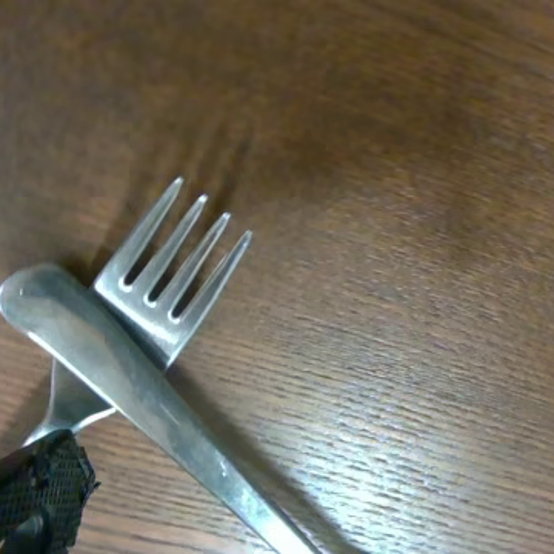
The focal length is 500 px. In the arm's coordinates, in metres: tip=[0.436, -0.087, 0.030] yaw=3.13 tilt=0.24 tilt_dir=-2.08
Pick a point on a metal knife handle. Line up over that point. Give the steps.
Metal knife handle: pixel (150, 402)
Where the gripper would land: (305, 376)
Gap right in the picture ≈ -0.039 m
Gap up in the picture ≈ -0.003 m
Picture right, in the arm's axes = (cos(yaw), sin(yaw)) = (cos(3.13), sin(3.13)) = (-1.000, 0.012)
Picture up, in the arm's axes = (-sin(yaw), cos(yaw)) = (-0.012, -1.000)
Move = gap right * picture right + gap up * picture up = -0.039 * (-1.000, 0.012) + (-0.003) * (-0.012, -1.000) = (0.039, 0.003) m
New position = tip + move = (0.436, -0.087) + (0.039, 0.003) = (0.475, -0.084) m
Distance to move = sqrt(0.039^2 + 0.003^2) = 0.039 m
Already lined up (within 0.02 m)? 0.039 >= 0.02, so no
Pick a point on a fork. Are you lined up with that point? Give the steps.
Fork: pixel (154, 317)
Where the gripper would land: (305, 376)
Gap right in the picture ≈ -0.037 m
Gap up in the picture ≈ 0.018 m
Picture right, in the arm's axes = (cos(yaw), sin(yaw)) = (cos(3.13), sin(3.13)) = (-1.000, 0.012)
Picture up, in the arm's axes = (-sin(yaw), cos(yaw)) = (-0.012, -1.000)
Move = gap right * picture right + gap up * picture up = -0.037 * (-1.000, 0.012) + 0.018 * (-0.012, -1.000) = (0.037, -0.018) m
New position = tip + move = (0.436, -0.087) + (0.037, -0.018) = (0.473, -0.105) m
Distance to move = sqrt(0.037^2 + (-0.018)^2) = 0.041 m
Lined up (within 0.02 m)? 0.041 >= 0.02, so no
